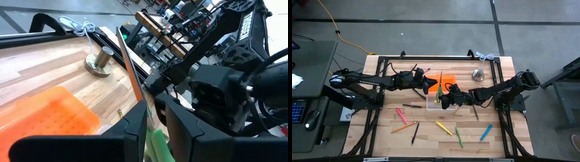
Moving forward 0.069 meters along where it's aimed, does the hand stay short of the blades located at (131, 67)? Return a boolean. False
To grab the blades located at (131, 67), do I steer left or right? left
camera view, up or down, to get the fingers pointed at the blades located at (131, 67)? up
